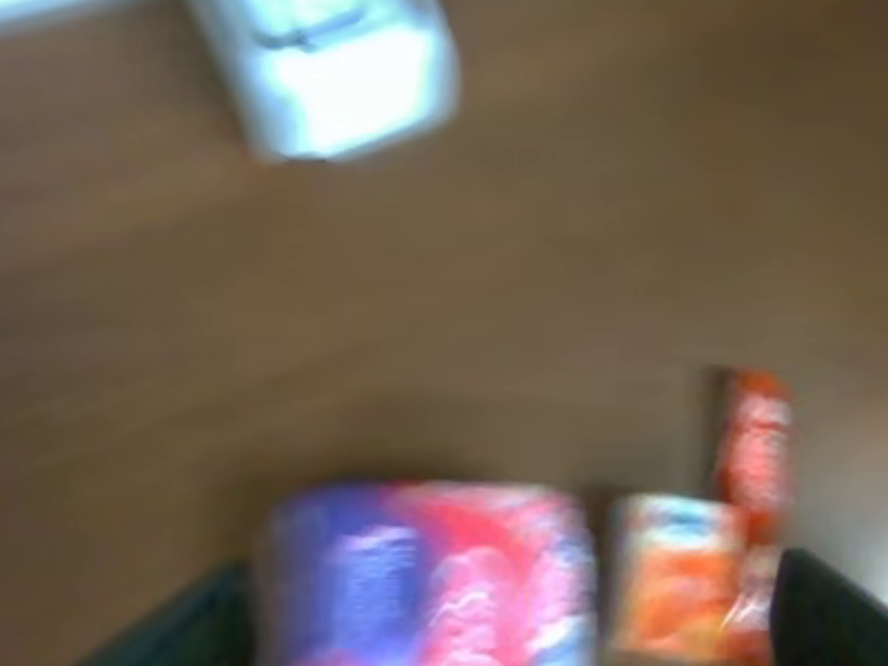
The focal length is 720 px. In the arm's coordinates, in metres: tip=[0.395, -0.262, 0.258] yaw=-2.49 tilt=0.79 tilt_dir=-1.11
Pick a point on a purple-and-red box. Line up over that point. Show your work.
Purple-and-red box: at (427, 602)
Going straight down, the gripper lands at: (416, 577)
Gap right in the image ≈ 0.006 m
Gap up in the image ≈ -0.009 m
Image right, in the arm's axes = (cos(yaw), sin(yaw)) = (cos(-2.49), sin(-2.49)) = (-0.795, -0.606)
Image up, in the arm's axes = (-sin(yaw), cos(yaw)) = (0.606, -0.795)
Move = gap right * image right + gap up * image up = 0.006 * (-0.795, -0.606) + (-0.009) * (0.606, -0.795) = (-0.010, 0.004) m
New position = tip + move = (0.395, -0.262) + (-0.010, 0.004) = (0.385, -0.258) m
Length of the move = sqrt((-0.010)^2 + 0.004^2) = 0.011 m
Lined up to begin with (within 0.02 m)? 0.011 < 0.02, so yes
